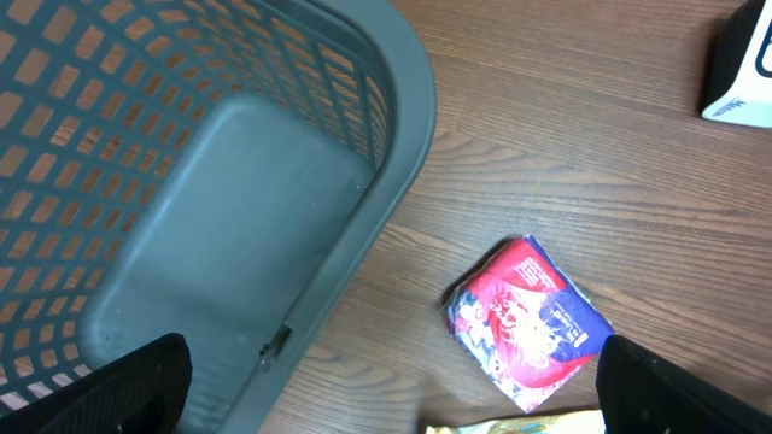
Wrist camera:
With the gripper opened to 6 cm, will the packet seen at 528,327 fit between the fingers? Yes or no?

no

Give me the depth of the packet seen at 528,327.

Measured from the camera, the packet seen at 528,327 is 37.6 cm away.

